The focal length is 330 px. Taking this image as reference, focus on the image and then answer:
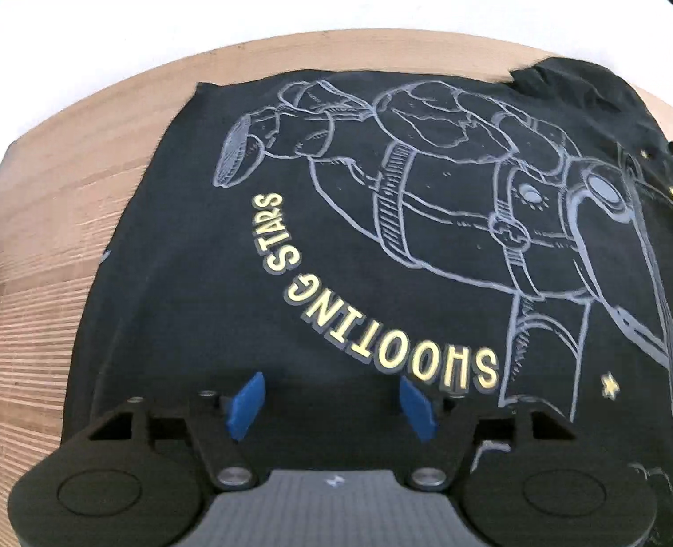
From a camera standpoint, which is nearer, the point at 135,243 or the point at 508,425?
the point at 508,425

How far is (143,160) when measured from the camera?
28.1 centimetres

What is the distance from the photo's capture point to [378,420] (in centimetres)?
14.4

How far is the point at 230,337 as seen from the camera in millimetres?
171

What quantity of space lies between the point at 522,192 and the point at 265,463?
252 millimetres

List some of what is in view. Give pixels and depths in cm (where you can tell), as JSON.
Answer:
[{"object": "grey-outlined astronaut", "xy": [448, 184], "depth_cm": 22.8}, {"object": "wooden desk", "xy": [49, 233]}]

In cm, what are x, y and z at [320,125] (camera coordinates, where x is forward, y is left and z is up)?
(27.7, 1.4, 13.4)

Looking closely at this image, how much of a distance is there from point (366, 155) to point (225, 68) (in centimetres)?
30.8

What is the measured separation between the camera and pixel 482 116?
0.286 m

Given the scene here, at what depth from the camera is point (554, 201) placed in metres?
0.220

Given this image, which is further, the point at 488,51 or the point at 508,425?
the point at 488,51

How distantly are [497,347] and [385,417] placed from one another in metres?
0.072

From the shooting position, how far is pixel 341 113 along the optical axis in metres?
0.286

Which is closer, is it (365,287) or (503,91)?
(365,287)

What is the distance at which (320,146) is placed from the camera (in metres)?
0.259

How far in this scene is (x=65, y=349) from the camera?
0.174 m

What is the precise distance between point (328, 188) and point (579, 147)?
0.278 meters

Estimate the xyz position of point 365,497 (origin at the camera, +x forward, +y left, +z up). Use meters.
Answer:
(0.051, -0.005, -0.041)
